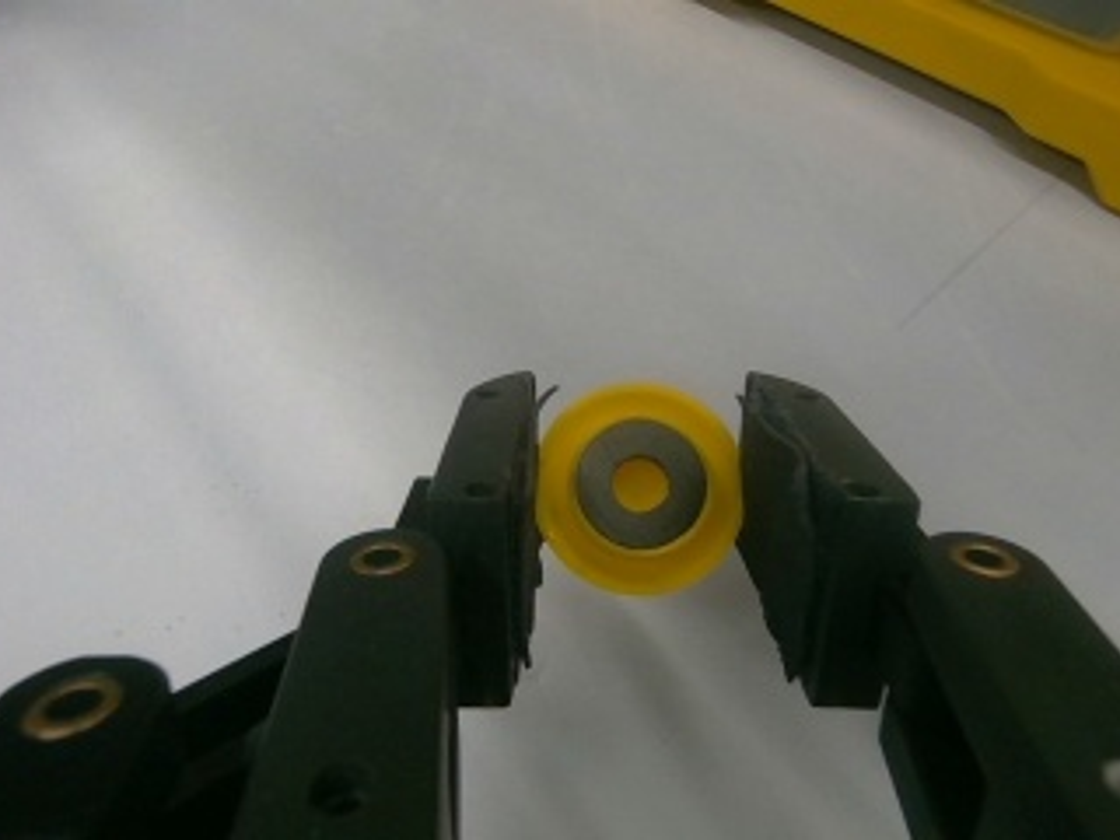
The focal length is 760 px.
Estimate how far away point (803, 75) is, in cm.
21.7
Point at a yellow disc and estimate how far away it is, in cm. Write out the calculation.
Location: (656, 568)
Endpoints: (638, 386), (638, 593)
Size in pixels = 593 - 386 = 207 px
Actual size ~ 2.5 cm
Depth = focal length * actual size / size in pixels = 760 * 2.5 / 207 = 9.2 cm
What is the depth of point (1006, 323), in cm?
16.7
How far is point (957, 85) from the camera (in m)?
0.19
